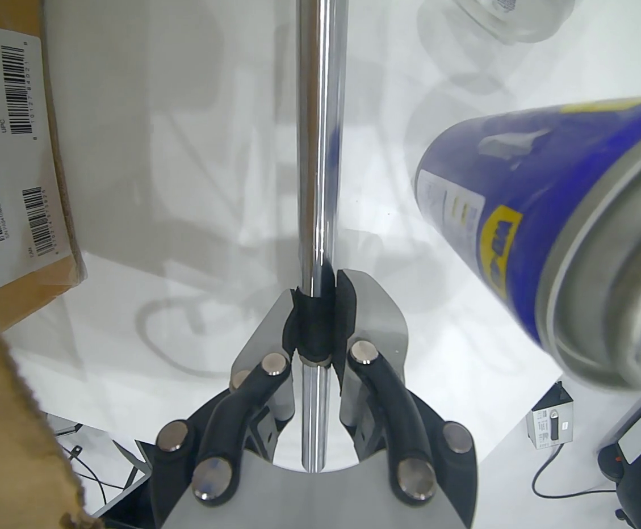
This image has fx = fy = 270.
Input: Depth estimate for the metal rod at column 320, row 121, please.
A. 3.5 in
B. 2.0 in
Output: A
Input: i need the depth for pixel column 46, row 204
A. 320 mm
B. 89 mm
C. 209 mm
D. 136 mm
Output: D
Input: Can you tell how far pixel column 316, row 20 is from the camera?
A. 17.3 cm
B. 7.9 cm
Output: B
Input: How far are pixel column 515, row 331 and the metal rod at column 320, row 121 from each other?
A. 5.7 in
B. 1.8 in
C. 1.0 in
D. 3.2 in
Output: A
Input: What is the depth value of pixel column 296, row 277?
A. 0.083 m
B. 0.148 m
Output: B
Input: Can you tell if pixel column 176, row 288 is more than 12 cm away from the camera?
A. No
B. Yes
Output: B
